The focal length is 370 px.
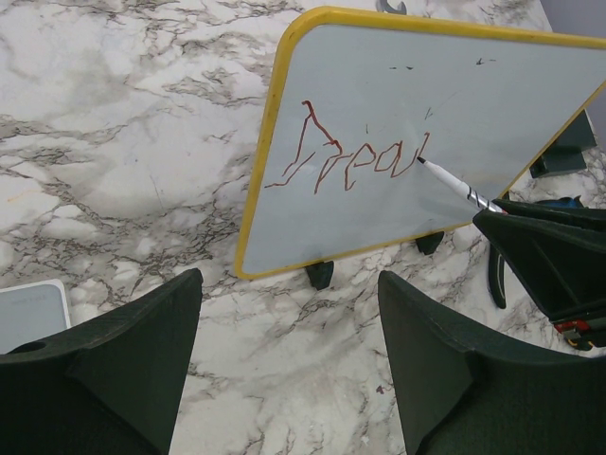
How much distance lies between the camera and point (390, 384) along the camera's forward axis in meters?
0.362

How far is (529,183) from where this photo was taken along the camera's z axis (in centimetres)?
53.2

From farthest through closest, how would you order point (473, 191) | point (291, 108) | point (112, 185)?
point (112, 185)
point (473, 191)
point (291, 108)

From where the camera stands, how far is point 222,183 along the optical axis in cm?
33.7

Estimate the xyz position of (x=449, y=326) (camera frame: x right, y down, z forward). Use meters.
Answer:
(0.034, 0.023, 0.089)

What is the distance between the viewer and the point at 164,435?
11.1 centimetres

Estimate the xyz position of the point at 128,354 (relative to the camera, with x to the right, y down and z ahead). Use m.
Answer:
(-0.042, 0.029, 0.088)

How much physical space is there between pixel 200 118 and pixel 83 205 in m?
0.126

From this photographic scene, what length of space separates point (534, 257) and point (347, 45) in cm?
17.9

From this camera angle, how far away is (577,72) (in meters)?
0.264

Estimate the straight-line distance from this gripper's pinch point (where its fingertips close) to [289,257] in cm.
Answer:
15.7

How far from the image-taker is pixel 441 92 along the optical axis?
8.72 inches

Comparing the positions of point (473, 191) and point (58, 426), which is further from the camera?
point (473, 191)

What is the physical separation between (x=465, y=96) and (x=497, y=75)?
22 millimetres

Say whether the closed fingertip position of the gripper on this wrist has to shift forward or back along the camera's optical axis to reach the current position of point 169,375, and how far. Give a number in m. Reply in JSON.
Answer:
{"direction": "back", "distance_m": 0.036}

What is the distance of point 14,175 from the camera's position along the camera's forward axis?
27.1 centimetres

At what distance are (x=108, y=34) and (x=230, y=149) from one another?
14.3 cm

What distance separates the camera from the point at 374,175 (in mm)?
264

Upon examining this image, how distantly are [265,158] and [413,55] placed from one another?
0.094 m

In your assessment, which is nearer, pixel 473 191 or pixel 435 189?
pixel 473 191

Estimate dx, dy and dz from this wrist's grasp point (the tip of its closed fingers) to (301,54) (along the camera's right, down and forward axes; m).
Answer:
(0.005, -0.097, 0.013)

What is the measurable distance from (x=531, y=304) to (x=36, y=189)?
54.7cm

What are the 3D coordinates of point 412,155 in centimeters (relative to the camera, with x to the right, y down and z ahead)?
(7.5, -5.4, 26.3)

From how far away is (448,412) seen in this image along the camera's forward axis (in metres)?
0.078

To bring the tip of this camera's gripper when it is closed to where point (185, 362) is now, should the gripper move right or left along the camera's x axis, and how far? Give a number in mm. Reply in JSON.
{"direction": "left", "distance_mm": 35}

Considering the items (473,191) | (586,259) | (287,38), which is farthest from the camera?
(473,191)

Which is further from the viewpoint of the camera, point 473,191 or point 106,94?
point 106,94
